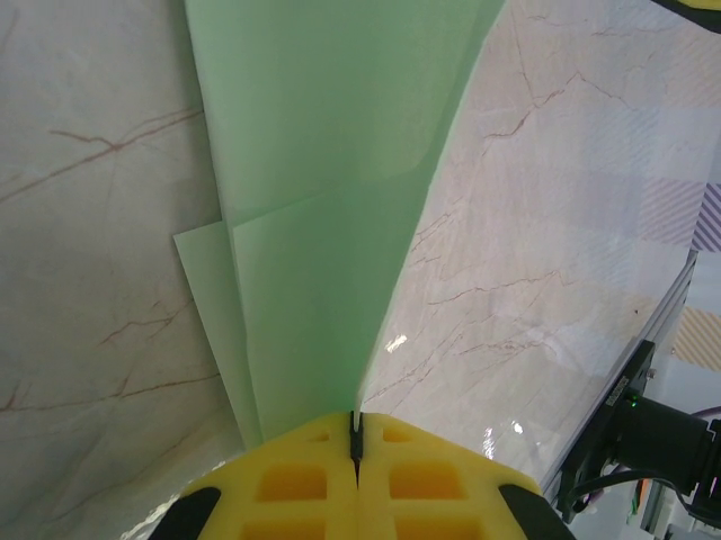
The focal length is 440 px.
Operator: between the surface at 587,201 and the paper seen at 327,169 which is further from camera
Robot: surface at 587,201
Operator: please estimate depth for the surface at 531,372
In m, please.
Robot: 0.218
Operator: The surface at 516,146: more than 0.2 metres from the lens or not?
Robot: No
Operator: Check whether the distance from the camera to the surface at 243,284 exceeds 0.1 metres.
Robot: No
Operator: Estimate how far from the lens the surface at 132,332 is. In m, please.
Robot: 0.071
Operator: For this image, determine the depth of the surface at 686,376. In m, please.
Robot: 0.639
Operator: i need the depth for the surface at 505,420
In m, please.
Robot: 0.209
Operator: The surface at 686,376 to the paper seen at 327,169, how far, in m?
Robot: 0.758
